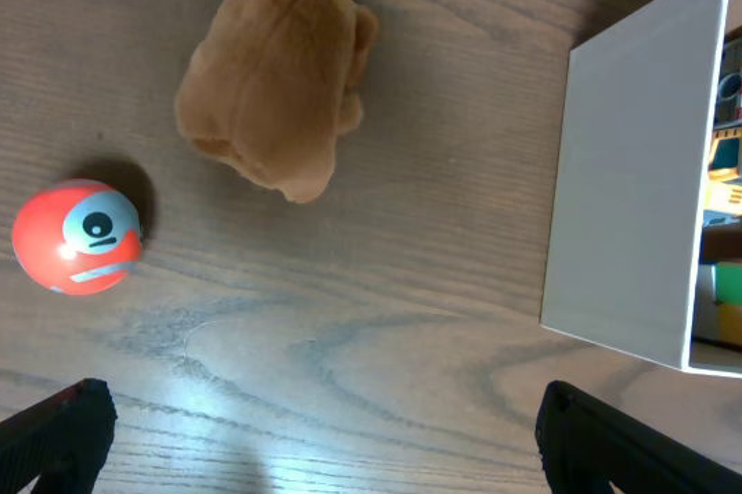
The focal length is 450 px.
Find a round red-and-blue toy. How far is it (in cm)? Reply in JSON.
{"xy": [76, 235], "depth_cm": 20.7}
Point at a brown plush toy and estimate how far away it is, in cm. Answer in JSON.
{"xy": [267, 104], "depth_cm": 20.1}
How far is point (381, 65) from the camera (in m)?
0.282
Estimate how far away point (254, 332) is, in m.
0.275
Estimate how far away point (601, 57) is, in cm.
26.1
